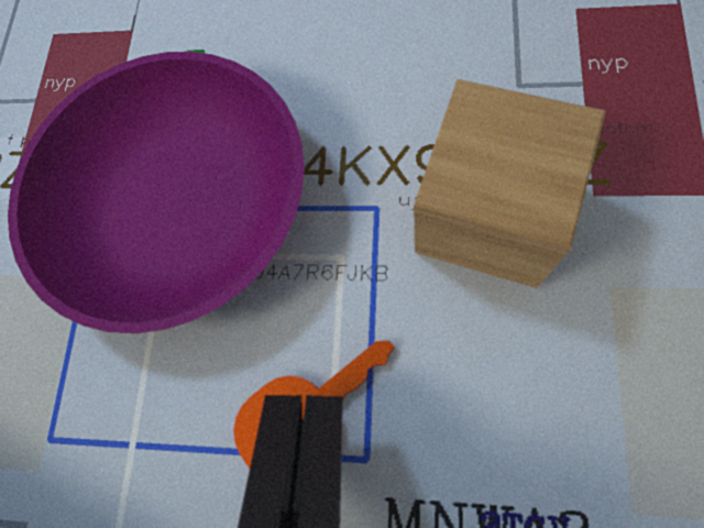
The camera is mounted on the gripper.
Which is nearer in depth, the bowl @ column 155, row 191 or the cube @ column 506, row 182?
cube
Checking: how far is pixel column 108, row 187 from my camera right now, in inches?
6.8
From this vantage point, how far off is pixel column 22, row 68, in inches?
7.9
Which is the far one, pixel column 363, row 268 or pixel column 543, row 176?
pixel column 363, row 268
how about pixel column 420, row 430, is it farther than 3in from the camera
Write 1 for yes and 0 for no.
1
